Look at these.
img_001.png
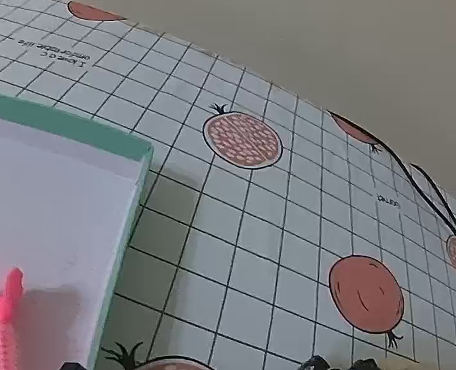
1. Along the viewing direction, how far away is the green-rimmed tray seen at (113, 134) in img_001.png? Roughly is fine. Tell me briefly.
Around 0.21 meters.
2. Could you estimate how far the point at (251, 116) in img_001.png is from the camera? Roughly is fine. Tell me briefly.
0.33 meters or so.
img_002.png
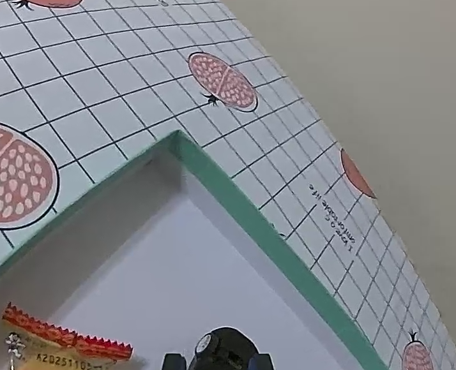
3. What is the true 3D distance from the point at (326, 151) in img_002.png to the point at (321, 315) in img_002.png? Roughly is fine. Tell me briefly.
Estimated: 0.19 meters.
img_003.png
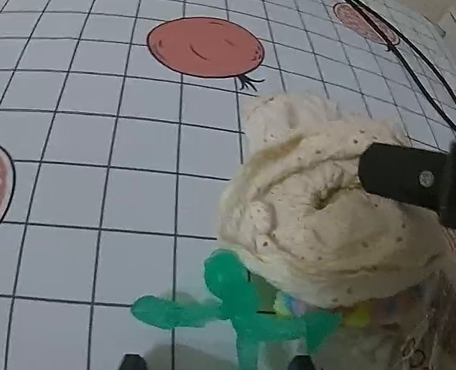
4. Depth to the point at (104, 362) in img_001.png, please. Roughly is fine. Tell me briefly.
Around 0.16 meters.
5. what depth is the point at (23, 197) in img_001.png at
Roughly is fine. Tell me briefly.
Depth: 0.19 meters.
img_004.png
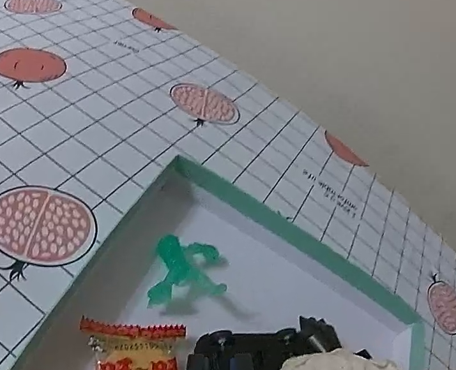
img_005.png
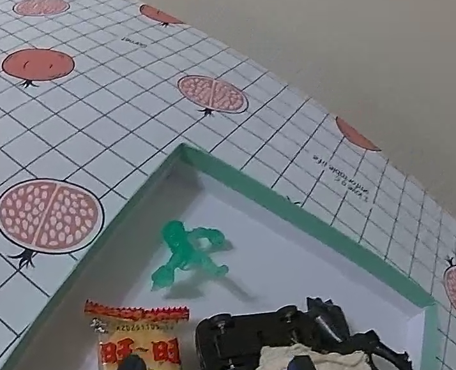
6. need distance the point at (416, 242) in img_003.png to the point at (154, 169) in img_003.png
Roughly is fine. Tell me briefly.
Looks like 0.11 meters.
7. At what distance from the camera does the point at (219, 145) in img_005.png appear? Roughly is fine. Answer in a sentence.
It's about 0.34 meters away.
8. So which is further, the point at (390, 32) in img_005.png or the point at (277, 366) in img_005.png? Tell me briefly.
the point at (390, 32) in img_005.png
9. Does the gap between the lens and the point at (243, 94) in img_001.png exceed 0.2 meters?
yes
